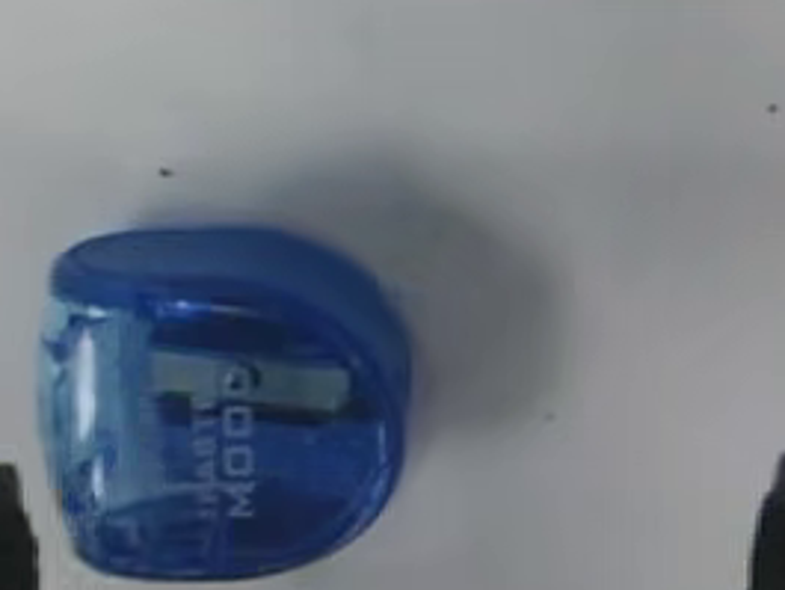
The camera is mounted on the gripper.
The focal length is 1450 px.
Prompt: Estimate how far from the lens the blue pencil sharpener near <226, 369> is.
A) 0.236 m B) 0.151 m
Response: B

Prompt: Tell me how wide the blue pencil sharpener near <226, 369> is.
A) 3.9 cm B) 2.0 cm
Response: A

